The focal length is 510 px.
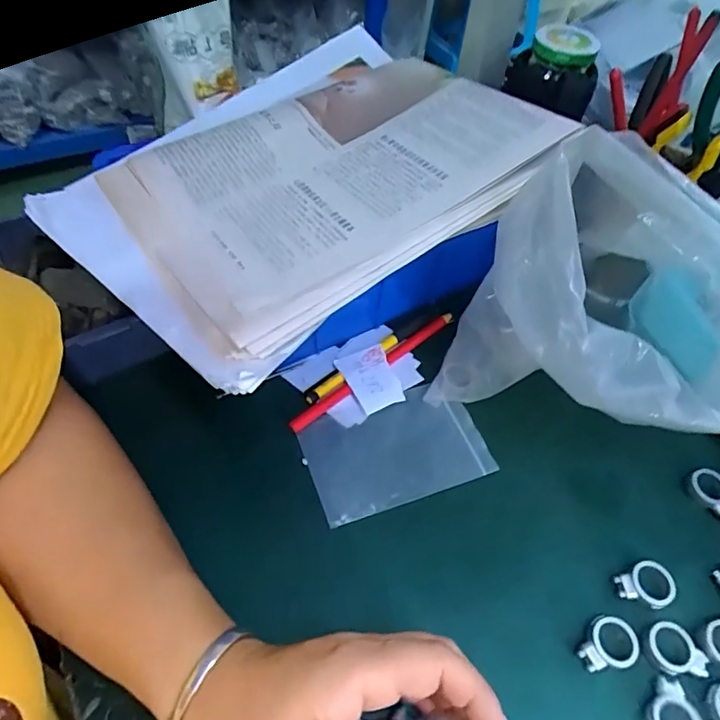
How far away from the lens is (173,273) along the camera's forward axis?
0.330m

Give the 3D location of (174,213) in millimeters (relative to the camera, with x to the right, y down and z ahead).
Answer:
(-134, -106, 370)

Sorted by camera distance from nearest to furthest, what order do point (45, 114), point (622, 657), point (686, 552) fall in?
1. point (622, 657)
2. point (686, 552)
3. point (45, 114)

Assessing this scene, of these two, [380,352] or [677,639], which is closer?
[677,639]

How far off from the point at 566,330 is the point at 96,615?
265 millimetres

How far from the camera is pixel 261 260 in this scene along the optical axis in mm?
326

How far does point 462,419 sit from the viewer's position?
38.0 centimetres

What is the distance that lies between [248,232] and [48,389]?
155 mm

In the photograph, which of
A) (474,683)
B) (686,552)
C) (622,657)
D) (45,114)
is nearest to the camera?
(474,683)

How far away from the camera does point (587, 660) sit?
28.9 centimetres

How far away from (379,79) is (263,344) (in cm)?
33.4

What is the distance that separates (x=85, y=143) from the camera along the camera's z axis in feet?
7.299

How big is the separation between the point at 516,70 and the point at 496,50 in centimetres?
2.7

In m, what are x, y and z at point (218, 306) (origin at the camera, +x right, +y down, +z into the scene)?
(-0.083, -0.031, 0.301)

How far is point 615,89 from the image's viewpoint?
13.80 inches

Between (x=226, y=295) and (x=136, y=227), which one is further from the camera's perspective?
(x=136, y=227)

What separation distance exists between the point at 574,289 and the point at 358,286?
11.6cm

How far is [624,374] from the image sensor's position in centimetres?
27.8

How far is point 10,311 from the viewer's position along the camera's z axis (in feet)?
0.808

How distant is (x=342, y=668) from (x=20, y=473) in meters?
0.186

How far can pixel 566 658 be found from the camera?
295 mm

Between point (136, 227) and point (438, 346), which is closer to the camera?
point (136, 227)

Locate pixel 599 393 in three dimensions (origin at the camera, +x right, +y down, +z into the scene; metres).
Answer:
(0.132, 0.019, 0.281)
